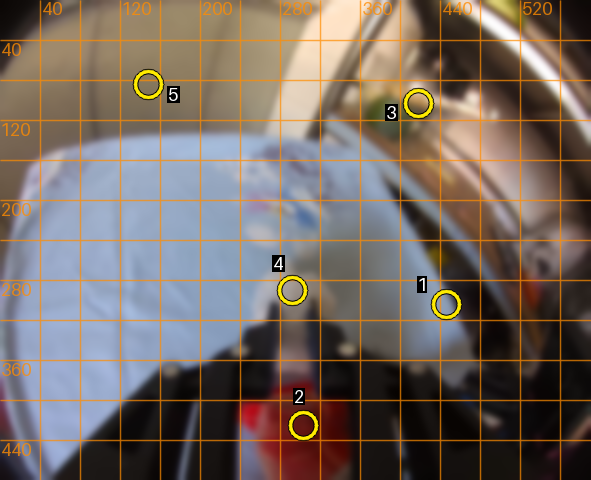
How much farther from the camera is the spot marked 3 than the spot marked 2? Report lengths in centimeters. 20.1
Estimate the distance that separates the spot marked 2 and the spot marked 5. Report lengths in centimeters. 76.9
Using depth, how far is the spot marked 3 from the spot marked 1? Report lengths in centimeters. 34.3
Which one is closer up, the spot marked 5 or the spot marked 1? spot marked 1
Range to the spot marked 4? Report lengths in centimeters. 12.6
